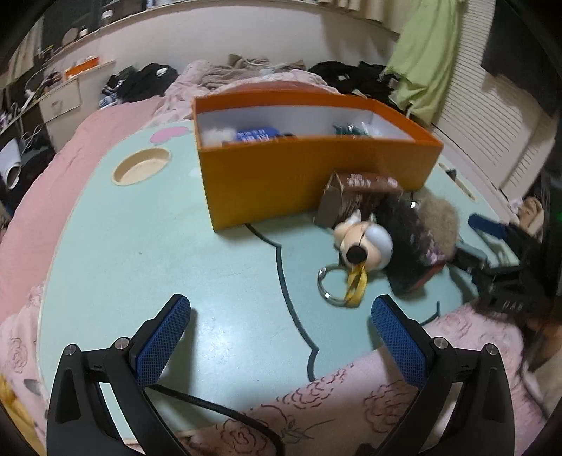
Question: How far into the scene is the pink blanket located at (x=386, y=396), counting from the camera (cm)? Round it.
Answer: 8 centimeters.

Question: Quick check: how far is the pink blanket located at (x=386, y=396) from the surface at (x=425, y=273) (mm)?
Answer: It's about 76 millimeters.

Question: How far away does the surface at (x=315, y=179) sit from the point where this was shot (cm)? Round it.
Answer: It's 15 centimeters away.

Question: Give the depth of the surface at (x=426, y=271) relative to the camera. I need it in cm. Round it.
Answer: It's roughly 11 centimeters from the lens.

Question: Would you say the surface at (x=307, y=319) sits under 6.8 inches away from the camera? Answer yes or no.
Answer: yes

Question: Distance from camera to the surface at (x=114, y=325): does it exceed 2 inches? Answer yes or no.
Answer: yes

